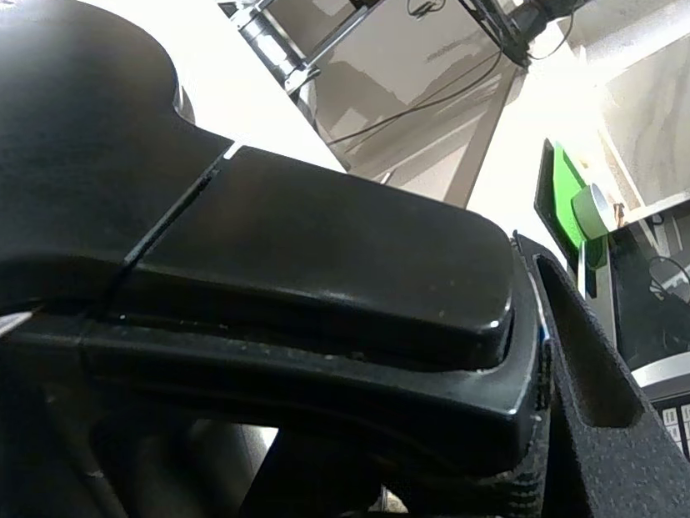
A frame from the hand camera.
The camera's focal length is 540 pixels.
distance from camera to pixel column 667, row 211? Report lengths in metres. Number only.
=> 0.790
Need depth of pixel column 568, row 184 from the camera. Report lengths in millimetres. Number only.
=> 993
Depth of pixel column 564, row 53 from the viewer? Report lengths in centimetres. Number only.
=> 146.1
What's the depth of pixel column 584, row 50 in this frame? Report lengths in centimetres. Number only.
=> 157.6
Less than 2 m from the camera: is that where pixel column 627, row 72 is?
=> yep
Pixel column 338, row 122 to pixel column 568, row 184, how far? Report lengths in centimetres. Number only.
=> 84.0
